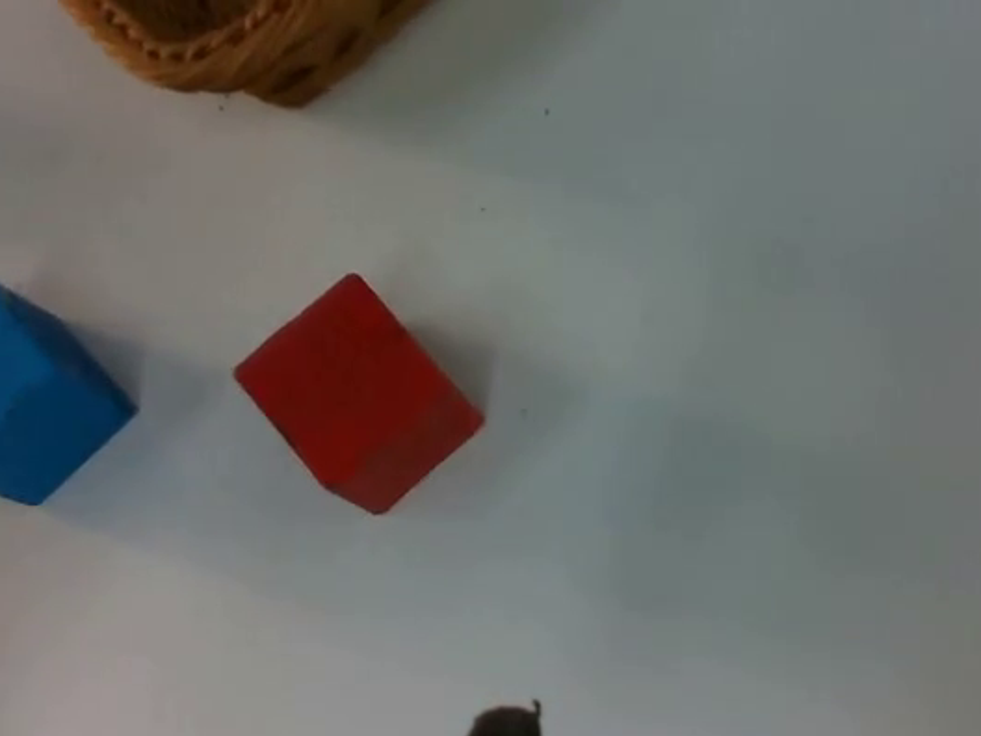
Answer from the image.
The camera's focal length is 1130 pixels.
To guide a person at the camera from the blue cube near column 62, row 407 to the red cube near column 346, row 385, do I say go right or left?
right

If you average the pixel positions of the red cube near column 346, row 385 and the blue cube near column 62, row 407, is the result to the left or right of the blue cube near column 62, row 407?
right

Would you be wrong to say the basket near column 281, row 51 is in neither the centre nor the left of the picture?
yes

